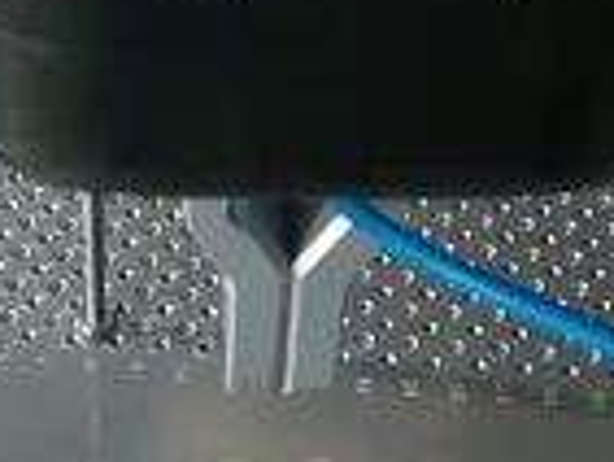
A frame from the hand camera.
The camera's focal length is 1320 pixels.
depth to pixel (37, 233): 622 millimeters
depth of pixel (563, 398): 585 millimeters
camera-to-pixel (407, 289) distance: 621 millimeters
